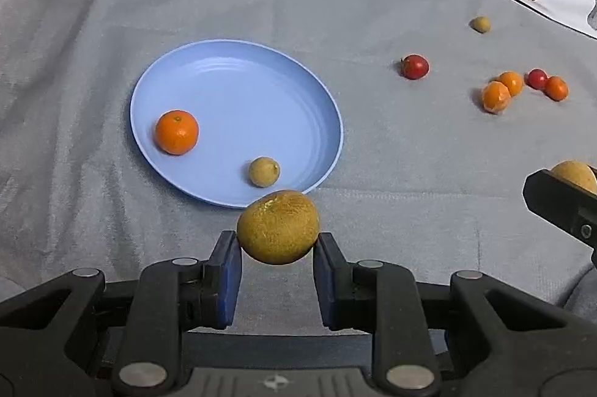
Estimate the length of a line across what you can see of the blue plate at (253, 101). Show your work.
Real size ≈ 19.4 cm
Edge pixels: (137, 144), (332, 98)
Size in the image = √((332 - 137)² + (144 - 98)²) = 200 px
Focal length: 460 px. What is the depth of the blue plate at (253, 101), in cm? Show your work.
Depth = focal length · real size / size in the image = 460 · 19.4 / 200 = 44.6 cm
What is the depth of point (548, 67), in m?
0.628
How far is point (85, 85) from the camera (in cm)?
41.9
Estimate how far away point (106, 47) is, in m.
0.456
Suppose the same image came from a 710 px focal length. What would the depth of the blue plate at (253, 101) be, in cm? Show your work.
Depth = focal length · real size / size in the image = 710 · 19.4 / 200 = 68.9 cm
